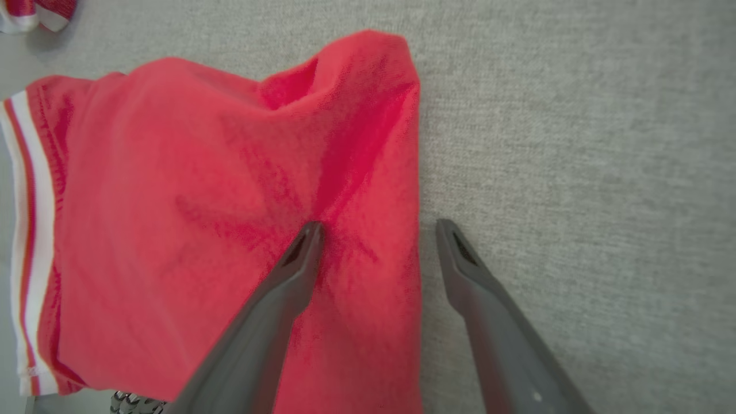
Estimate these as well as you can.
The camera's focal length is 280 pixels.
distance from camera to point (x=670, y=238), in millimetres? 78 millimetres.
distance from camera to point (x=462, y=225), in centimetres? 9.8 centimetres.
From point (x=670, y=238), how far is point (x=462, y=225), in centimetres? 5.9 centimetres.
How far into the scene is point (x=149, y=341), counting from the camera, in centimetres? 12.8 centimetres.
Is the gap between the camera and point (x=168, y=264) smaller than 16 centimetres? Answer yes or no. Yes.
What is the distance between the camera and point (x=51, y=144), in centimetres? 14.3 centimetres.
